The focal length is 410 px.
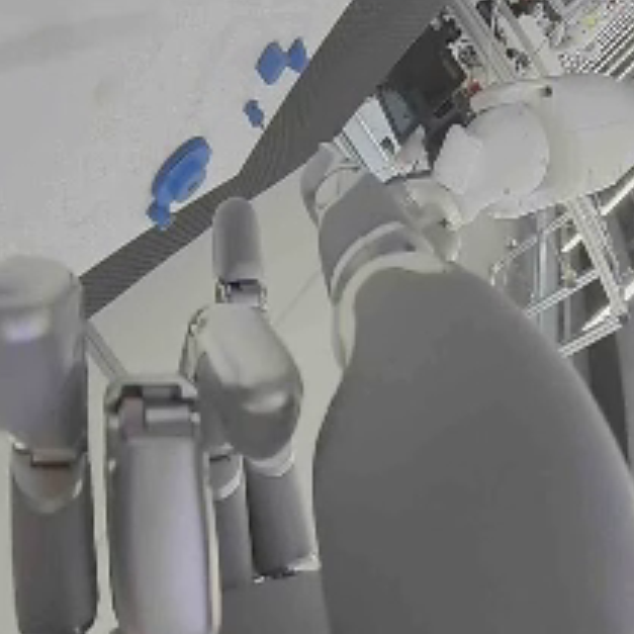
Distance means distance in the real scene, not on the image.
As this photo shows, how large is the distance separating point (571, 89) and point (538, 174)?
9.5cm

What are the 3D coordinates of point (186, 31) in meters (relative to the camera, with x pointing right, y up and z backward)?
(-0.074, 0.131, -0.206)

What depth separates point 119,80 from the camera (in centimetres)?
19.3

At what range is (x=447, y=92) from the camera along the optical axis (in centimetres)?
176.4

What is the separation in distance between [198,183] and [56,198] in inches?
5.99

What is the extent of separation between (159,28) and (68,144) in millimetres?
71

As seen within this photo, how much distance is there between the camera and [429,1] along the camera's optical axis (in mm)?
541

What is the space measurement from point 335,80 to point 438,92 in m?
1.48

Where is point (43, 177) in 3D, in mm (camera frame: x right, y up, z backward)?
(-154, 64, -197)

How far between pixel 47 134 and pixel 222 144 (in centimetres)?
23.4

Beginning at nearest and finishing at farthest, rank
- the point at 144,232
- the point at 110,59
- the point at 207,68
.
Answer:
the point at 110,59 < the point at 207,68 < the point at 144,232

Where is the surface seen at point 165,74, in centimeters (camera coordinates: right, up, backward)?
(-9.3, 11.9, -22.4)

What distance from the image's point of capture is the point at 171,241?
1.698ft

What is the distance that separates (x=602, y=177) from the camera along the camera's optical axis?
37.7cm

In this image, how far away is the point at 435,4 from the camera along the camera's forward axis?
0.57m

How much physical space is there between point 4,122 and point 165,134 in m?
0.15

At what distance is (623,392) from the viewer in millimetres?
2278

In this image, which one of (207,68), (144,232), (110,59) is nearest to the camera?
(110,59)

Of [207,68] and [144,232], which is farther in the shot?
[144,232]

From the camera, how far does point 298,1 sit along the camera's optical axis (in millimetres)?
273

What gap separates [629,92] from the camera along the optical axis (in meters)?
0.35
